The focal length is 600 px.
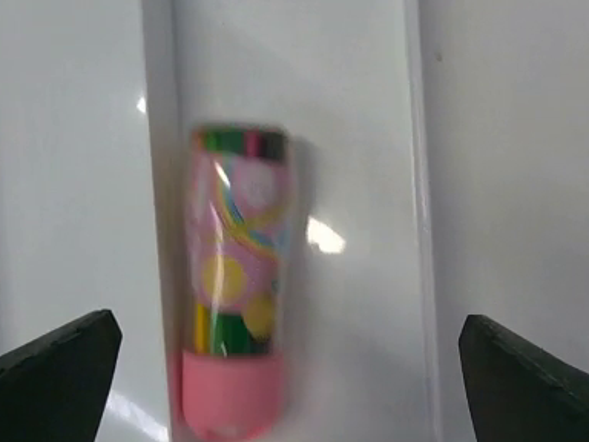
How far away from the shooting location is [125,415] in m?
0.286

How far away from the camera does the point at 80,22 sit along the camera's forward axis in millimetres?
291

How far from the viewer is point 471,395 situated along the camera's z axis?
0.444ft

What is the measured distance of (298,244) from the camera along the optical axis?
27.6 centimetres

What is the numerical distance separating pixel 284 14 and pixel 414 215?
0.109 meters

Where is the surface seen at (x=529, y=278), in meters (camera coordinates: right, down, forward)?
(0.104, 0.025, 0.261)

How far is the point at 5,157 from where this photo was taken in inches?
11.64

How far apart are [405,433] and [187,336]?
0.352ft

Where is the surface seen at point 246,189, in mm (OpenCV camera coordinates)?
(-19, -12, 237)

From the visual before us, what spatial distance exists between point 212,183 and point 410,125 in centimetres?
9.3

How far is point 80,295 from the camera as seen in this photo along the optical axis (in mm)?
290

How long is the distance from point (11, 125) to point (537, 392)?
0.907 ft

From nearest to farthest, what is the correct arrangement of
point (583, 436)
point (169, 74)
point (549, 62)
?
point (583, 436), point (549, 62), point (169, 74)

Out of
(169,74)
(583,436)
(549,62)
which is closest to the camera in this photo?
(583,436)

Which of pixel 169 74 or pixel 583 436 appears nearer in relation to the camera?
pixel 583 436

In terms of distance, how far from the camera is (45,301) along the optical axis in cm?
29.2

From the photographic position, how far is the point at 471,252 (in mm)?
265

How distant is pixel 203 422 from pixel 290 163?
112 millimetres

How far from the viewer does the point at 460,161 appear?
266 mm

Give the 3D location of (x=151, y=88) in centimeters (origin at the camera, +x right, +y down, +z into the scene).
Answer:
(-6.4, -6.0, 27.6)

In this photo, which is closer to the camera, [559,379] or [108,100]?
[559,379]

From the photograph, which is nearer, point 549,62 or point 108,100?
point 549,62

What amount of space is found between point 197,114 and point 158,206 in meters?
0.048
